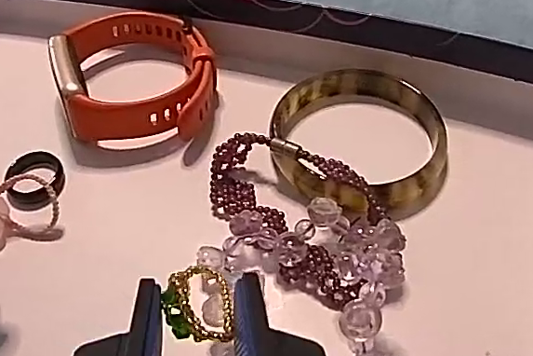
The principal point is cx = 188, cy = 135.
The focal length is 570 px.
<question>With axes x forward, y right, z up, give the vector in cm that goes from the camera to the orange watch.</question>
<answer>(19.5, -0.4, 1.6)</answer>
